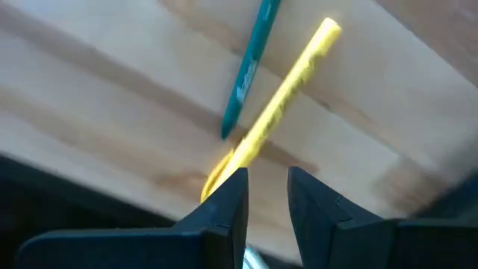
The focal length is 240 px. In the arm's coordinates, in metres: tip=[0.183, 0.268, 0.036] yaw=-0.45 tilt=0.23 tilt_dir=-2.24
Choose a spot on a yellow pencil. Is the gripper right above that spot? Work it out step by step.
Yellow pencil: at (237, 159)
Spot straight below the gripper: (265, 124)
Offset right in the picture ~ -0.016 m
Offset up in the picture ~ -0.024 m
Picture right, in the arm's axes = (cos(yaw), sin(yaw)) = (cos(-0.45), sin(-0.45)) = (0.900, -0.435)
Picture up, in the arm's axes = (-sin(yaw), cos(yaw)) = (0.435, 0.900)
Move = offset right * picture right + offset up * picture up = -0.016 * (0.900, -0.435) + (-0.024) * (0.435, 0.900) = (-0.025, -0.015) m
New position = tip + move = (0.183, 0.268) + (-0.025, -0.015) = (0.158, 0.253) m
Distance to move = sqrt((-0.025)**2 + (-0.015)**2) = 0.029 m
Lined up (within 0.02 m)? 0.029 >= 0.02, so no
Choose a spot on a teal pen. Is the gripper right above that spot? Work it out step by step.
Teal pen: at (259, 33)
Spot straight below the gripper: (265, 124)
Offset right in the picture ~ -0.005 m
Offset up in the picture ~ 0.052 m
Picture right, in the arm's axes = (cos(yaw), sin(yaw)) = (cos(-0.45), sin(-0.45)) = (0.900, -0.435)
Picture up, in the arm's axes = (-sin(yaw), cos(yaw)) = (0.435, 0.900)
Move = offset right * picture right + offset up * picture up = -0.005 * (0.900, -0.435) + 0.052 * (0.435, 0.900) = (0.018, 0.049) m
New position = tip + move = (0.183, 0.268) + (0.018, 0.049) = (0.201, 0.317) m
Distance to move = sqrt(0.018**2 + 0.049**2) = 0.052 m
Lined up (within 0.02 m)? 0.052 >= 0.02, so no
